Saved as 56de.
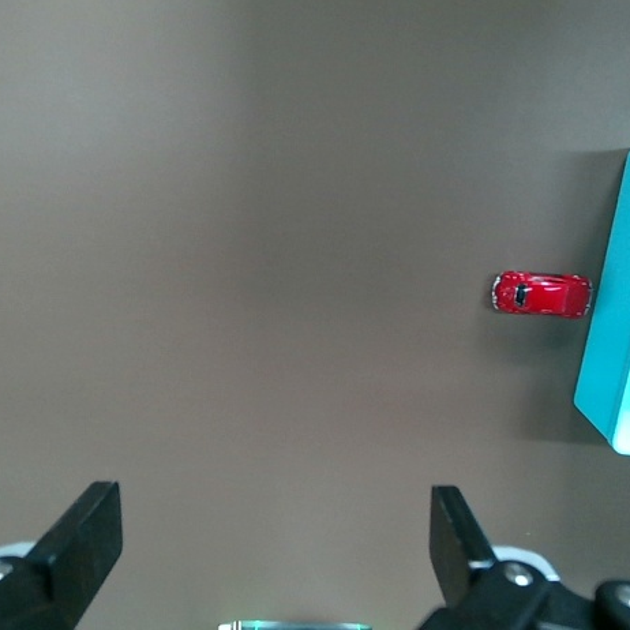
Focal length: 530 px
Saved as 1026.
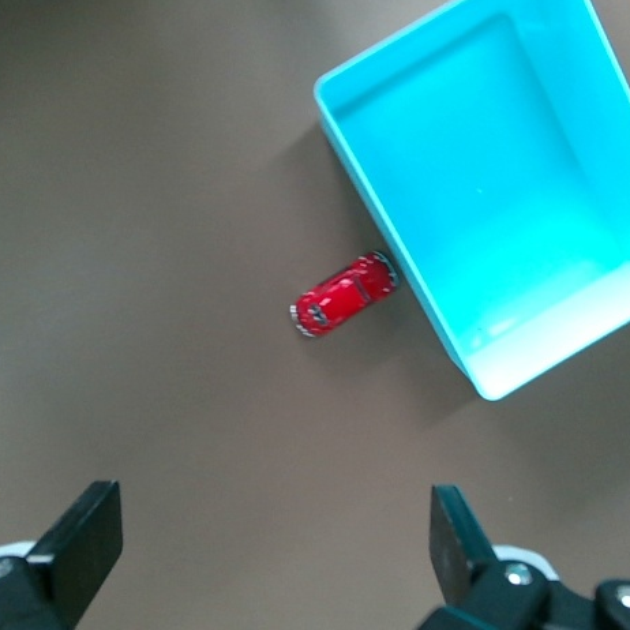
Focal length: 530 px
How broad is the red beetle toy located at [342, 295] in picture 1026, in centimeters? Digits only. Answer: 4.6
